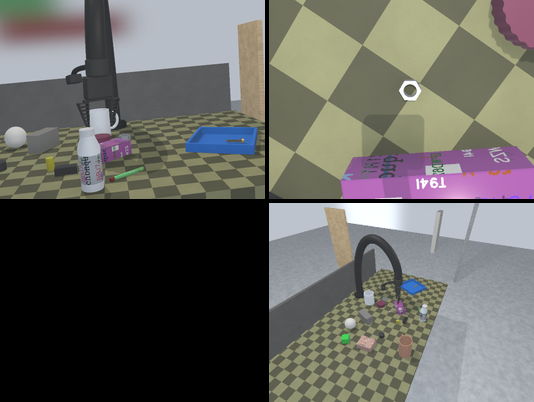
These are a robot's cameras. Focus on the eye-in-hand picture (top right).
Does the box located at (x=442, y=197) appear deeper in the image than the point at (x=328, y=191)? no
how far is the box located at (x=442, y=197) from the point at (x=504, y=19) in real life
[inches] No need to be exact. ~4 in
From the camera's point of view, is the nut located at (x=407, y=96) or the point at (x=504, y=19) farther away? the nut located at (x=407, y=96)
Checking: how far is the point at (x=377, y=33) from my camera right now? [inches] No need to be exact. ~7 in
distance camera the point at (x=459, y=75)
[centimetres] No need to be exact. ~19 cm
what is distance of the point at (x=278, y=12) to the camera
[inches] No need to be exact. ~7 in
